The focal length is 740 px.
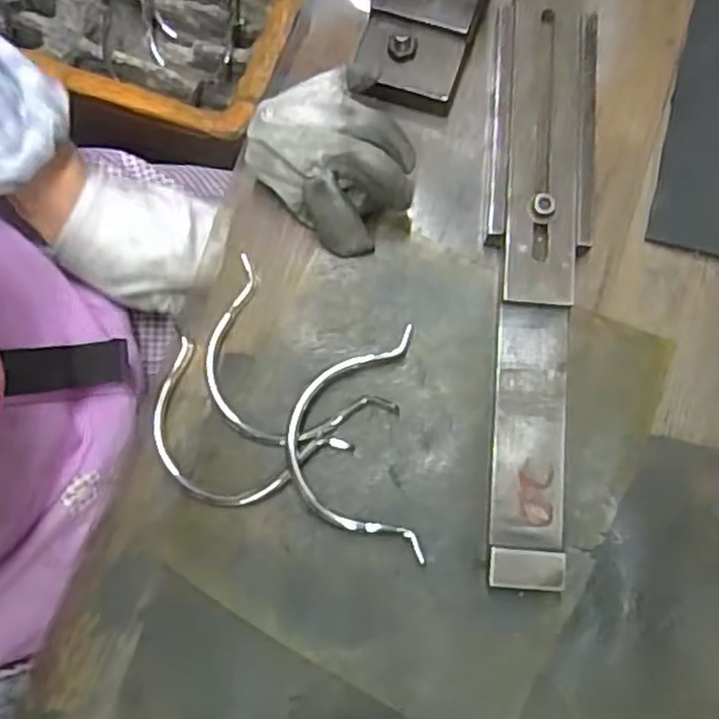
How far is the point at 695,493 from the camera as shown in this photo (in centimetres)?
39.7

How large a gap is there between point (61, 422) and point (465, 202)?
257 millimetres

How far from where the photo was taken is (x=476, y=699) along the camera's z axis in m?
0.381

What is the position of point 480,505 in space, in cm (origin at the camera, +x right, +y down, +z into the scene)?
(6.6, 7.8, 39.9)

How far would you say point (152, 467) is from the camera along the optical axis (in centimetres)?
42.3

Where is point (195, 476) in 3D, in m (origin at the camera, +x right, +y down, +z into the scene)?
(-0.089, 0.064, 0.412)

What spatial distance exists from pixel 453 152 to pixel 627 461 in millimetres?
207

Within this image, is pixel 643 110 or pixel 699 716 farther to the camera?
pixel 643 110

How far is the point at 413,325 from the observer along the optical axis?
0.421 metres

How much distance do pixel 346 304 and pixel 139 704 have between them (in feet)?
0.779

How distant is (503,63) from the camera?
0.431 m

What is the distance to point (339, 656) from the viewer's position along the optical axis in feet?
1.279

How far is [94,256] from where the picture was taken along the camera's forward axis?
0.444 meters

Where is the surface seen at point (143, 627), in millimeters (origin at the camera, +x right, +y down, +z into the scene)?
(-115, 143, 407)

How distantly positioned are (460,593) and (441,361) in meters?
0.125

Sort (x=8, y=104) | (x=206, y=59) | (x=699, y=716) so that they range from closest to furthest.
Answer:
(x=699, y=716) → (x=8, y=104) → (x=206, y=59)

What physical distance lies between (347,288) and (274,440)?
0.310ft

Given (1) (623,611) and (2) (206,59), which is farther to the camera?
(2) (206,59)

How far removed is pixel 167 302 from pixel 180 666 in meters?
0.212

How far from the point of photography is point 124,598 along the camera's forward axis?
41.0 centimetres

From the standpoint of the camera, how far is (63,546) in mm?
422

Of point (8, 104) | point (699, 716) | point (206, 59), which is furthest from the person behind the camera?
point (206, 59)

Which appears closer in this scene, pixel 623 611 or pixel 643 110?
pixel 623 611
